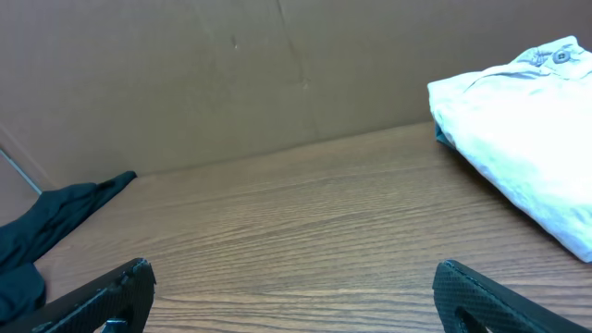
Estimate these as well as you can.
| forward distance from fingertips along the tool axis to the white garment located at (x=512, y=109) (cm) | 26.8 |
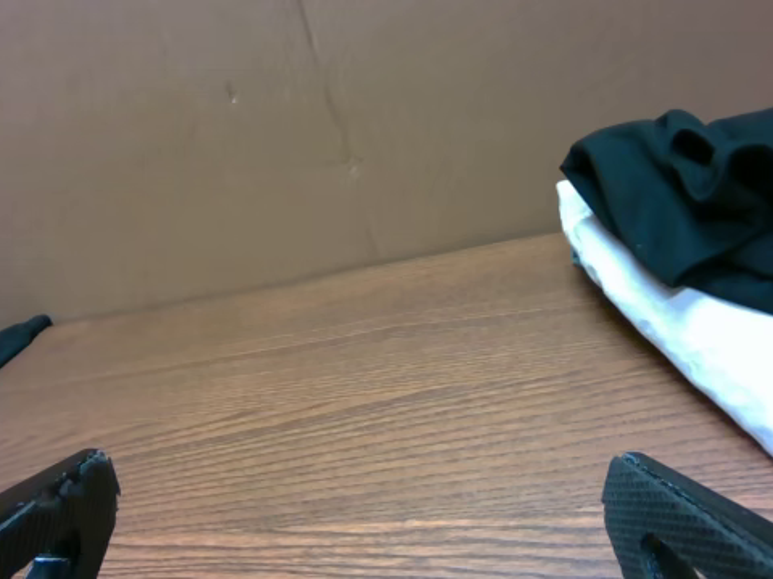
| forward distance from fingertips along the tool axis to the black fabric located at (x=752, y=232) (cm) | 21.9 |
